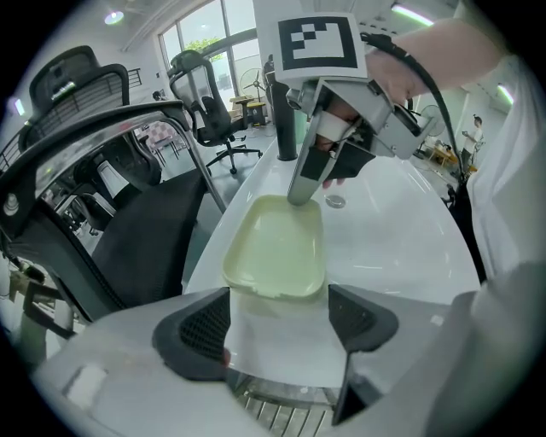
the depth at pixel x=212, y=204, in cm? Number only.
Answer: 98.1
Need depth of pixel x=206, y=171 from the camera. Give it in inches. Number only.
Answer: 12.7
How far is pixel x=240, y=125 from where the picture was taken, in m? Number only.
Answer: 1.010
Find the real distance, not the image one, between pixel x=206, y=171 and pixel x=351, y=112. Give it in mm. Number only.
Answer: 363
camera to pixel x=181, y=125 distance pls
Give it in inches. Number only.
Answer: 8.0
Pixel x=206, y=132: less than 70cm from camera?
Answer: no
